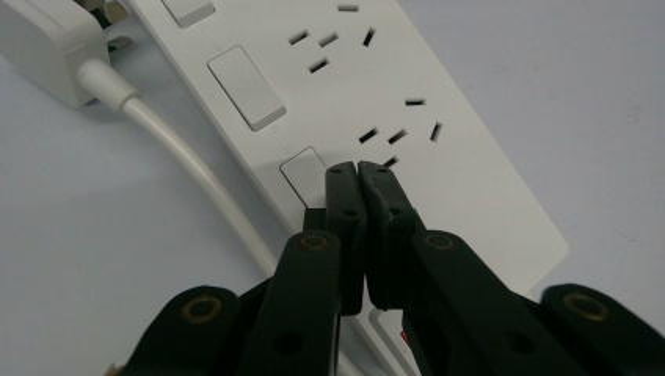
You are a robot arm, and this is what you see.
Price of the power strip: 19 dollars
<question>Tell me the distance from the viewpoint to the power strip at [471, 180]. (Unit: cm)</question>
<answer>12.7 centimeters</answer>
<question>Let me know the depth of the spot at [449, 254]. (Unit: cm)</question>
<answer>7.0 centimeters</answer>
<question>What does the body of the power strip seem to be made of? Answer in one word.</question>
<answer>Plastic</answer>
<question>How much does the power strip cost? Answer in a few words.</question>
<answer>19 dollars</answer>
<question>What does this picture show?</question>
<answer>A black gripper is held over a white power strip with switches and sockets, with a white plug and cable lying beside it.</answer>
<question>From where this photo was taken, how far away is the spot at [515, 177]? (Unit: cm)</question>
<answer>12.9 centimeters</answer>
<question>I need to know which is nearer the camera, the spot at [444, 74] or the white plug at [43, 47].</question>
<answer>the white plug at [43, 47]</answer>
